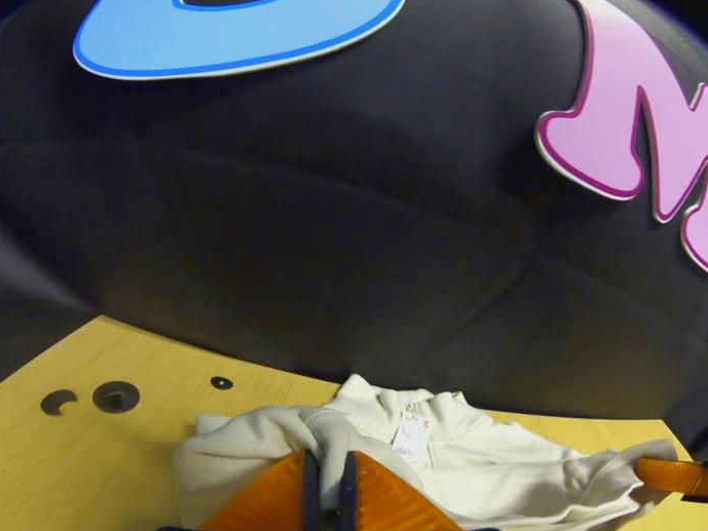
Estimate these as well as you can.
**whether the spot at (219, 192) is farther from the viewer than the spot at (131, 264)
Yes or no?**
No.

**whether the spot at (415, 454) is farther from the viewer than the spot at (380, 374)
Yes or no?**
No.

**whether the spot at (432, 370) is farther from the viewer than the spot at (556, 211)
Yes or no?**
Yes.

